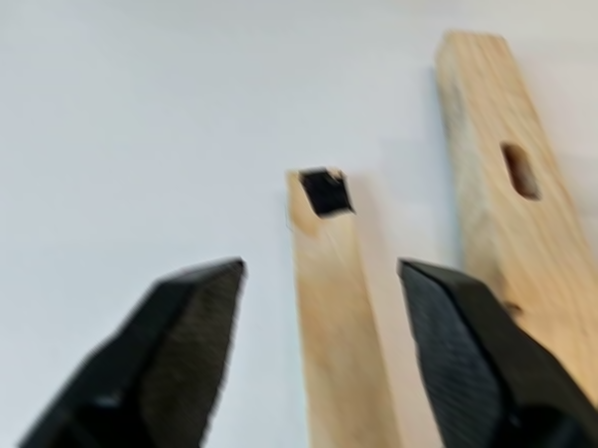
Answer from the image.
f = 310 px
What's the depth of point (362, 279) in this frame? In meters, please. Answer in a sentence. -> That's 0.116 m.
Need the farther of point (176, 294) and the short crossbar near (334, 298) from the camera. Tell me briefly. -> the short crossbar near (334, 298)
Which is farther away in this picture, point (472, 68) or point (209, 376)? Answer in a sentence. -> Point (472, 68) is further away.
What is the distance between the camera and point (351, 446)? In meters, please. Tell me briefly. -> Approximately 0.088 m.
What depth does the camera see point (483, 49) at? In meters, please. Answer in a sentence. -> It's about 0.181 m away.
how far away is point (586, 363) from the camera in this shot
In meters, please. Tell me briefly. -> Roughly 0.093 m.
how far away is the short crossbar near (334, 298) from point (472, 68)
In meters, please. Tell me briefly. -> approx 0.150 m
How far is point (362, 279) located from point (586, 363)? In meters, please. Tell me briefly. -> Approximately 0.077 m.
